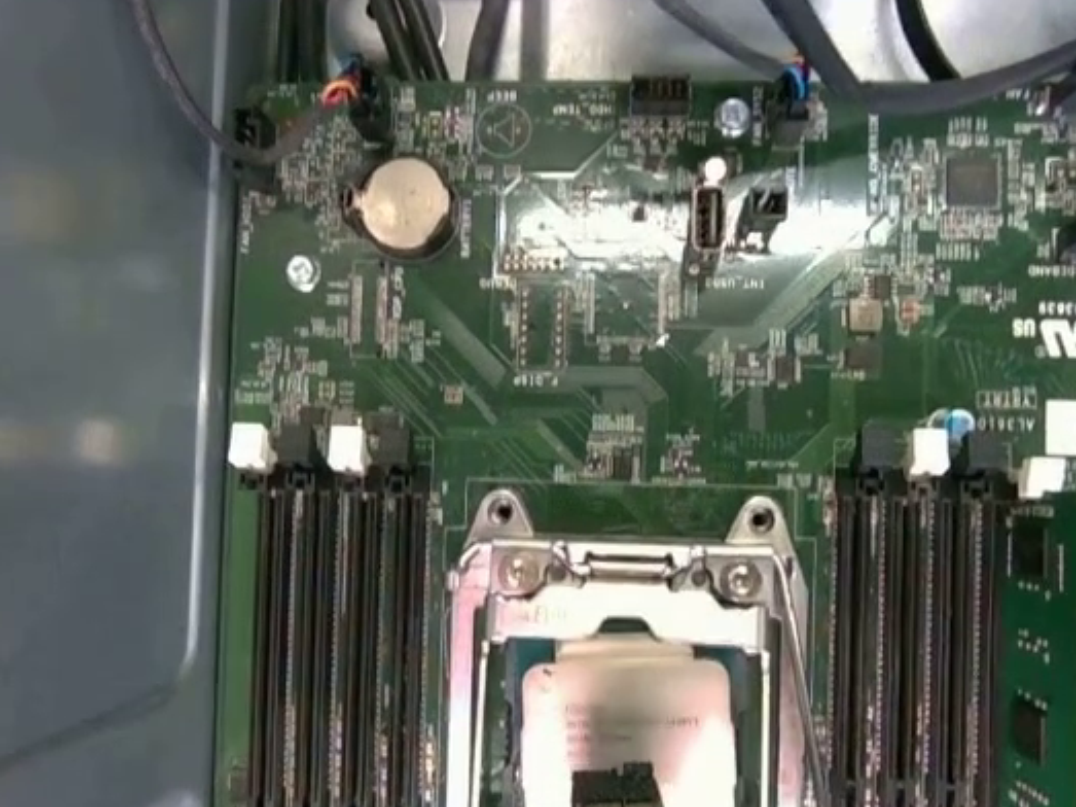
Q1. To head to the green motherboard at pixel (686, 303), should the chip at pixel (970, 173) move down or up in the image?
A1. Down

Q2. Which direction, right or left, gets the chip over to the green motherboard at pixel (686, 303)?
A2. Left

